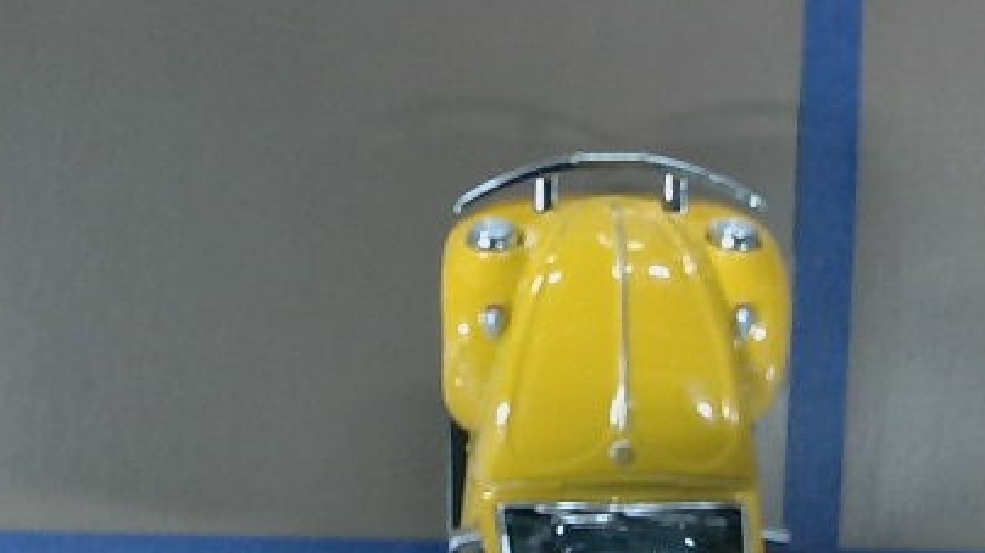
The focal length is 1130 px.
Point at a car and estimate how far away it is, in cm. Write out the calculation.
Pixel: (615, 308)
Edge pixels: (464, 481), (757, 481)
Size in the image = 757 - 464 = 293 px
Physical size ~ 3.7 cm
Distance from the camera = focal length * physical size / size in the image = 1130 * 3.7 / 293 = 14.3 cm
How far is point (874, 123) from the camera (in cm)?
19.5
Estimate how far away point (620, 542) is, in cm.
13.7
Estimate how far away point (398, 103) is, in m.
0.19
